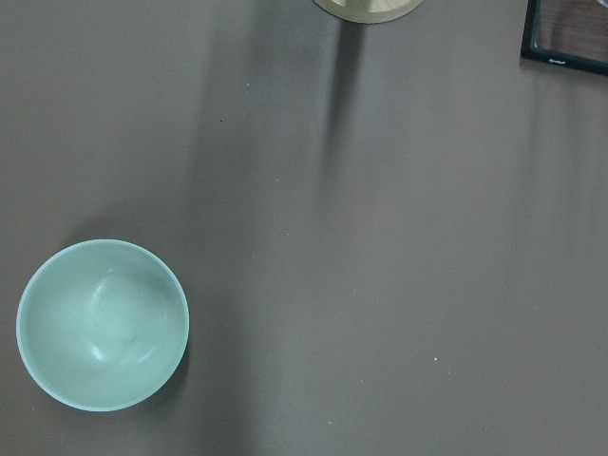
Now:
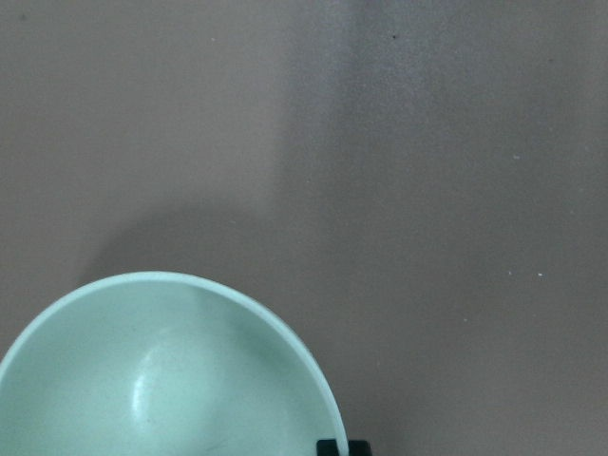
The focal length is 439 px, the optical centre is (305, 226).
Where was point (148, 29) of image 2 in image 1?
[96, 113]
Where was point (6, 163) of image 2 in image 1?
[16, 181]
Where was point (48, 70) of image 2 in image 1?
[41, 132]
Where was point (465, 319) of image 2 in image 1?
[255, 254]
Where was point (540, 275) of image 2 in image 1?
[289, 232]
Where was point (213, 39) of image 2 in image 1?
[130, 118]
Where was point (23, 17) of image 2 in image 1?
[26, 104]
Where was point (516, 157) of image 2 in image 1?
[278, 177]
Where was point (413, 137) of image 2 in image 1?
[230, 168]
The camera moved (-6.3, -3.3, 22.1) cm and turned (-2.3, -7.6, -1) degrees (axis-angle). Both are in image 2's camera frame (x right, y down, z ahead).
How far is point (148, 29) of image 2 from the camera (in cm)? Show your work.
Same point in image 1: (96, 113)
Lens distortion: small
Without the rotation = (96, 113) rotated by (2.3, 7.6, 1) degrees = (164, 97)
Disparity in y = 97 - 29 = 68 px
Pixels from centre = 97 - 226 = -129 px
Depth = (focal length * move down - pixels from centre * move ahead) / disparity = (439 * (-3.3) - (-129) * 22.1) / 68 = (-1448.7 - (-2850.9)) / 68 = 1402.2 / 68 = 20.6 cm
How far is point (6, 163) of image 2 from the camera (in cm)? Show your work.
Same point in image 1: (16, 181)
Lens distortion: small
Without the rotation = (16, 181) rotated by (2.3, 7.6, 1) degrees = (93, 163)
Disparity in x = 93 - 6 = 87 px
Pixels from centre = 93 - 305 = -212 px
Depth = (focal length * move right - pixels from centre * move ahead) / disparity = (439 * (-6.3) - (-212) * 22.1) / 87 = (-2765.7 - (-4685.2)) / 87 = 1919.5 / 87 = 22.1 cm
